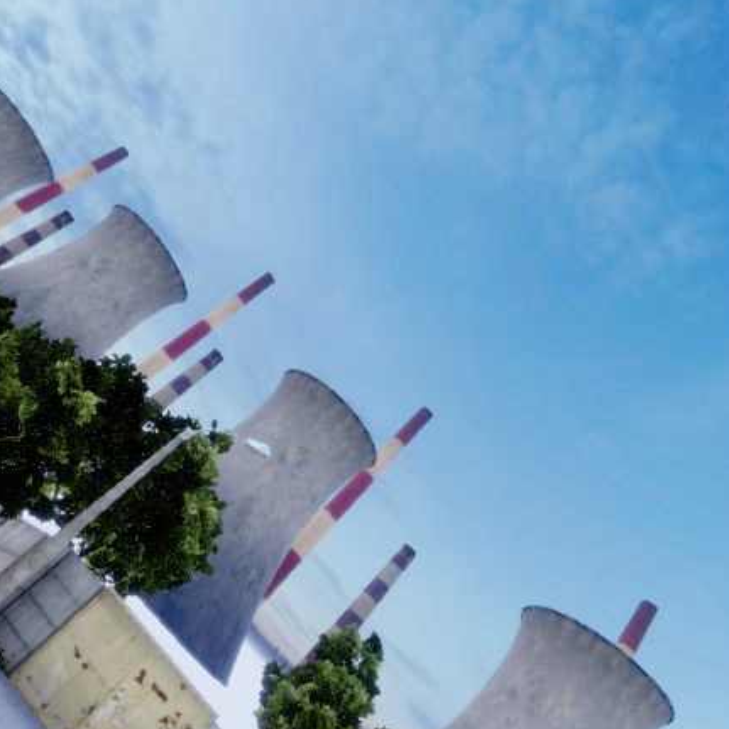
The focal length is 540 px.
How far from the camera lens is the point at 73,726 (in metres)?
16.4

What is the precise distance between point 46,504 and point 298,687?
21.7m

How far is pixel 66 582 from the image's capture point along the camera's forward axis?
18.2 metres

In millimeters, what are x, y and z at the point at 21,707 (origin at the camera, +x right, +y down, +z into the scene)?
(-10706, 10678, 15826)

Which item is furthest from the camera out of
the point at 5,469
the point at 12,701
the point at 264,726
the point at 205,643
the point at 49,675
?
the point at 205,643

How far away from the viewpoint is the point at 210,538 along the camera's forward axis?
1317 inches

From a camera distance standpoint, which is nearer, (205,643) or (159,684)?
(159,684)

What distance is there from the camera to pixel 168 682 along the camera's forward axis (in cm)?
1743

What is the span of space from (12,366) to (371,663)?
1003 inches

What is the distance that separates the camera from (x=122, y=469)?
18.6m

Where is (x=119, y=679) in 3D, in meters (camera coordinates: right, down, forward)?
(-8.19, 10.44, 17.19)

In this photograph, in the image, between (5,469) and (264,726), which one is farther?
(264,726)

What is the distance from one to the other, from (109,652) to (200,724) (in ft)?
12.7

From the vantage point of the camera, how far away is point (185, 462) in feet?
80.6

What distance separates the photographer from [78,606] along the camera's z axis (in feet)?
58.7

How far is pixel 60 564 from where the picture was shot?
18388mm

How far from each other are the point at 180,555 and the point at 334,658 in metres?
14.0

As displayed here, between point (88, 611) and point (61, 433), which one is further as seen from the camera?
point (88, 611)

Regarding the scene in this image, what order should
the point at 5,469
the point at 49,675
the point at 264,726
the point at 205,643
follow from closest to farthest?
the point at 5,469
the point at 49,675
the point at 264,726
the point at 205,643

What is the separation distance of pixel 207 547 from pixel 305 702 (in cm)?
1128

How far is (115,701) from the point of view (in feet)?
55.4

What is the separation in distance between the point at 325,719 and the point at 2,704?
14366 millimetres

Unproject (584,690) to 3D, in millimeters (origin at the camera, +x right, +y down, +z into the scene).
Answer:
(31683, 48152, 82656)
